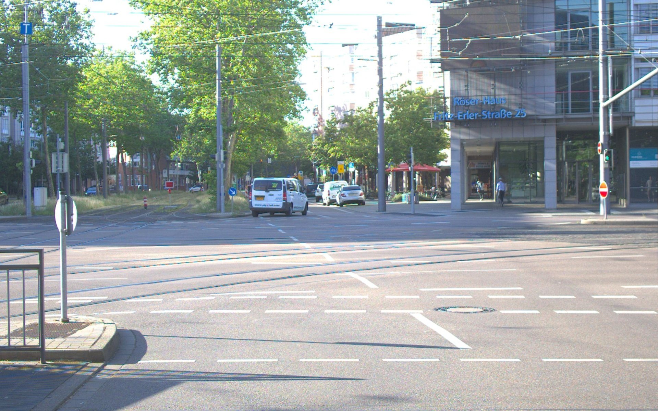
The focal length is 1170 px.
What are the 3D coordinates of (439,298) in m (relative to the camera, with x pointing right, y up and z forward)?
(1.54, -1.31, 16.00)

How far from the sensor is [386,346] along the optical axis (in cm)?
1133

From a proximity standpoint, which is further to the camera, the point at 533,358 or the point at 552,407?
the point at 533,358

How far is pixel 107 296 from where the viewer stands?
16857mm

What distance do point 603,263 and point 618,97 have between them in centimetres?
3789

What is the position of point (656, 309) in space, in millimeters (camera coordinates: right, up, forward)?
(4113, -1338, 14652)

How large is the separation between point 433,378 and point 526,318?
4507mm

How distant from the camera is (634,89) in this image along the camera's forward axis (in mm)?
60189

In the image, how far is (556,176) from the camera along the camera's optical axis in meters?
62.6

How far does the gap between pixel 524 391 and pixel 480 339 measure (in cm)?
297

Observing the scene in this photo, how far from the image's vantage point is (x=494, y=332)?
1239 cm

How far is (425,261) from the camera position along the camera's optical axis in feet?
75.9

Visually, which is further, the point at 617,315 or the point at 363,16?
the point at 363,16

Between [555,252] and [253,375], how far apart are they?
17421 millimetres

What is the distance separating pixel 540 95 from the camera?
62948 millimetres

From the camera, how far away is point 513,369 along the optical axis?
9807mm

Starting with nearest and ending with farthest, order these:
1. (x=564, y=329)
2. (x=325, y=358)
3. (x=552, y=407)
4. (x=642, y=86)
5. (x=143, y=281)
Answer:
(x=552, y=407) → (x=325, y=358) → (x=564, y=329) → (x=143, y=281) → (x=642, y=86)

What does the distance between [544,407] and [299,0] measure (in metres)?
61.5

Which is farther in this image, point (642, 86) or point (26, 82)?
point (26, 82)

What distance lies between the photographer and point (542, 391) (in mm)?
8778

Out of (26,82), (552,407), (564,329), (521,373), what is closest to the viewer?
(552,407)

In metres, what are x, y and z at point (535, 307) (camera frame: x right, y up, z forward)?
(2.64, -1.33, 14.85)

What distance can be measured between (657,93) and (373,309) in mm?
48835
